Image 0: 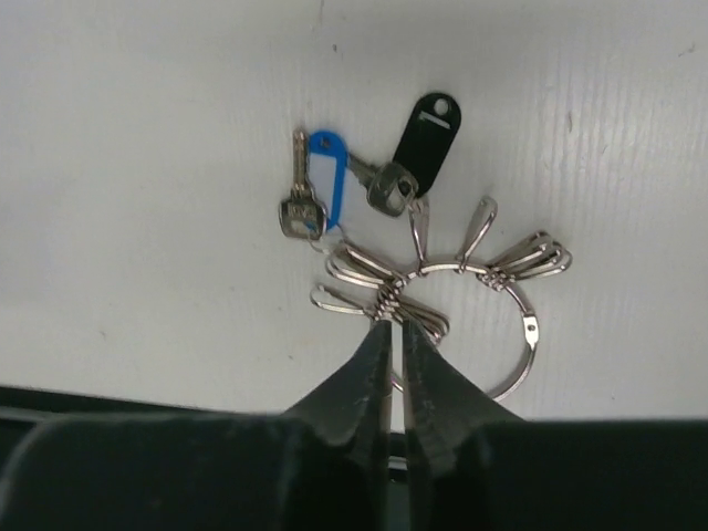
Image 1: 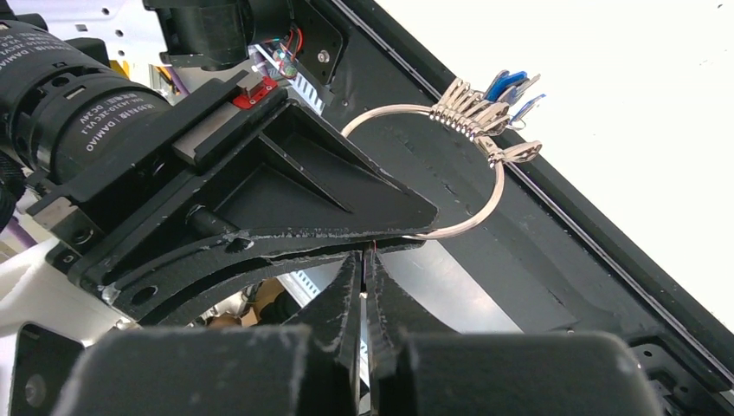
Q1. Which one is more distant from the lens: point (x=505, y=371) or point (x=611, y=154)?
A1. That would be point (x=611, y=154).

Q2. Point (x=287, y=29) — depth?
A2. About 442 millimeters from the camera.

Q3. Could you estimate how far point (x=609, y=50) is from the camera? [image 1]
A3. Somewhere near 257 millimeters.

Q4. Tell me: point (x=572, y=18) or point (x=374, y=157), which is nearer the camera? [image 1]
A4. I'd say point (x=572, y=18).

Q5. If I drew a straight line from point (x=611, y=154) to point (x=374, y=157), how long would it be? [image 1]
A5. My estimate is 246 millimeters.

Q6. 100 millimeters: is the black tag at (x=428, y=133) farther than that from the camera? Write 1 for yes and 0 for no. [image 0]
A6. 1

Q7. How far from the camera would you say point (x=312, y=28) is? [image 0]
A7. Its depth is about 213 millimeters.

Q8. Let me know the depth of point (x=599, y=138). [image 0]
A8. Point (x=599, y=138) sits about 195 millimeters away.

